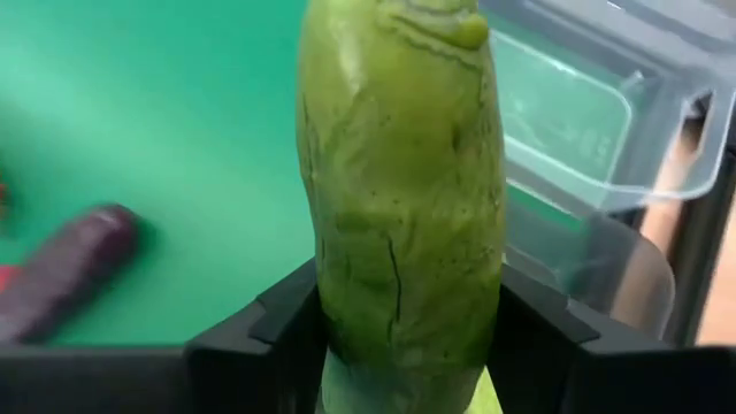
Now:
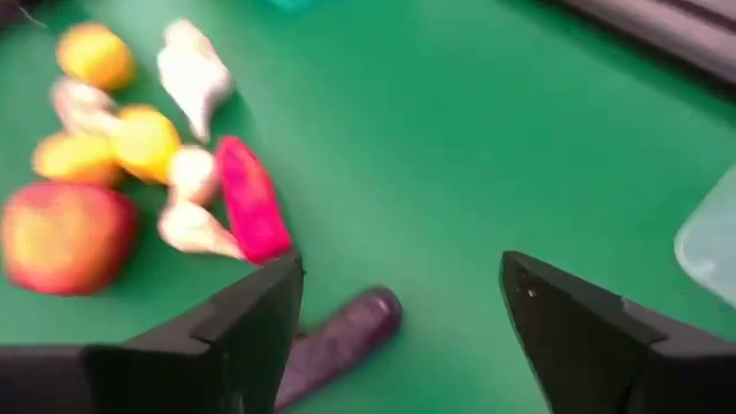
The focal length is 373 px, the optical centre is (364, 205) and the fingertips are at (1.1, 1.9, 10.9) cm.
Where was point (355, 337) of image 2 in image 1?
[78, 258]
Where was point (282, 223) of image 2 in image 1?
out of view
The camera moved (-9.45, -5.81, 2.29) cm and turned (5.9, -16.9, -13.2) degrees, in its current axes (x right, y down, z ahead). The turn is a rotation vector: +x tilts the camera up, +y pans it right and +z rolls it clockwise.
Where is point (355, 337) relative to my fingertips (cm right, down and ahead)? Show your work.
In image 1: (78, 258)
Lens distortion: small
Corrected for the turn = (78, 258) rotated by (-5.9, 16.9, 13.2) degrees = (214, 240)
Disparity in x = 214 − 355 = -141 px
Pixels from centre = 214 − 364 = -150 px
Depth = (focal length × move right − pixels from centre × move ahead) / disparity = (373 × (-9.45) − (-150) × 2.29) / (-141) = (-3524.85 − (-343.5)) / (-141) = -3181.35 / (-141) = 22.6 cm
Right of the camera = (x − centre x) × depth / focal length = (355 − 364) × 22.6 / 373 = -0.5 cm
Down from the camera = (y − centre y) × depth / focal length = (337 − 205) × 22.6 / 373 = 8.0 cm
From the fingertips = (right, down, depth) − fingertips = (-0.5, 8.0, 22.6) − (1.1, 1.9, 10.9) = (-1.6, 6.1, 11.7) cm
Would closing now pinch that exact spot? no
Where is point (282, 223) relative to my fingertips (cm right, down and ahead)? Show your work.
In image 1: out of view, so can't triangulate
Depth by eye ≈ 27.9 cm
Right of the camera = (x − centre x) × depth / focal length = (282 − 364) × 27.9 / 373 = -6.1 cm
Down from the camera = (y − centre y) × depth / focal length = (223 − 205) × 27.9 / 373 = 1.3 cm
From the fingertips = (right, down, depth) − fingertips = (-6.1, 1.3, 27.9) − (1.1, 1.9, 10.9) = (-7.2, -0.6, 17.0) cm
Would closing now pinch that exact spot? no
